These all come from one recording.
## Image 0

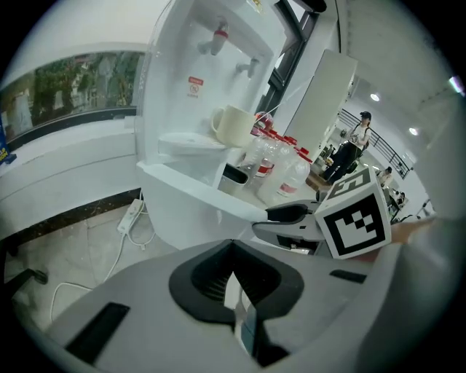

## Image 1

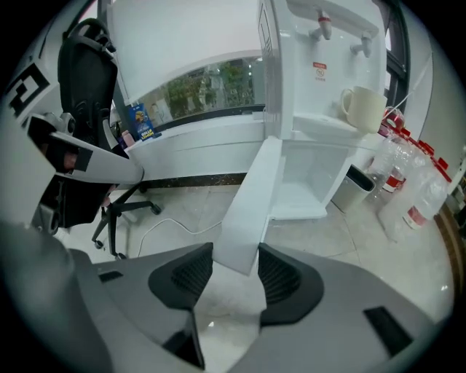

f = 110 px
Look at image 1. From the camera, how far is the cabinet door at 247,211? 120 millimetres
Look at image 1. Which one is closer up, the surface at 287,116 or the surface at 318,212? The surface at 287,116
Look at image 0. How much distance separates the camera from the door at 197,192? 203 millimetres
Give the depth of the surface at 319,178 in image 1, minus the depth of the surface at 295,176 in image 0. -242 millimetres
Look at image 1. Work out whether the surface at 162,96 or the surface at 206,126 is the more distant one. The surface at 162,96
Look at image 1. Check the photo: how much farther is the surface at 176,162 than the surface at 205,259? 564 millimetres
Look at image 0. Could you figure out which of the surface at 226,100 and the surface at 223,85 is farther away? The surface at 226,100
